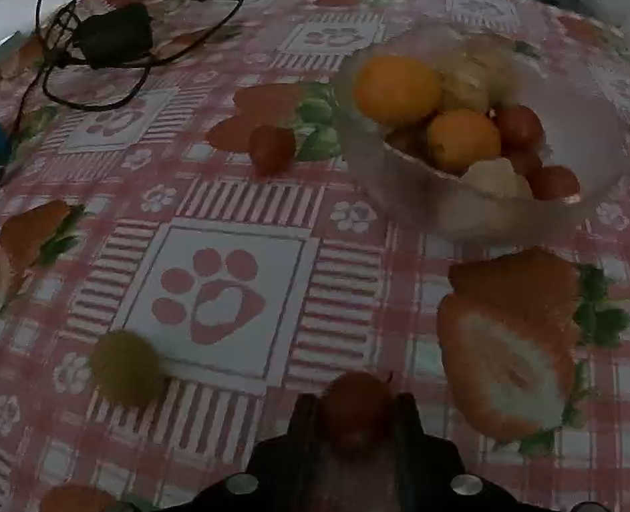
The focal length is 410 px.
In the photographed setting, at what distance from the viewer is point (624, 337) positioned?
0.126 metres

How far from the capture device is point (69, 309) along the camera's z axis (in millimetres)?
159

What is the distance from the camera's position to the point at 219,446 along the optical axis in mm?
120

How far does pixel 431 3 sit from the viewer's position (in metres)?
0.344

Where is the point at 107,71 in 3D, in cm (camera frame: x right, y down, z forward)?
(-19.1, -17.2, 31.7)

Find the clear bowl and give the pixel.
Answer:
(586, 151)

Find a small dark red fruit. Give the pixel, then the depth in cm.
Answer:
(355, 408), 11.3 cm

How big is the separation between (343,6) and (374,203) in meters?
0.277

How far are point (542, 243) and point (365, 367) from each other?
0.093 m

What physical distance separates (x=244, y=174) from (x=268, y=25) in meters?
0.212

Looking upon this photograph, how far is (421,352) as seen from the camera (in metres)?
0.134

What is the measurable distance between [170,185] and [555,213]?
0.173 metres

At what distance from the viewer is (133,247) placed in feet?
0.577

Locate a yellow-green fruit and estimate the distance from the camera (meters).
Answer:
[127,368], 0.121 meters

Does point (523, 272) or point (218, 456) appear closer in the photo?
point (218, 456)

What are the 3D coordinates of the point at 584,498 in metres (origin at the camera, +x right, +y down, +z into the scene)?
(0.085, 0.076, 0.094)

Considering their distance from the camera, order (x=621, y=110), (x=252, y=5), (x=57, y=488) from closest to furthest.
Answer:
(x=57, y=488), (x=621, y=110), (x=252, y=5)

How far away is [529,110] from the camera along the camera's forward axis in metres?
0.154

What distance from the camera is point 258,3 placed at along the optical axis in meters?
0.374

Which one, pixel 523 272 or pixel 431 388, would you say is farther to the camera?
pixel 523 272
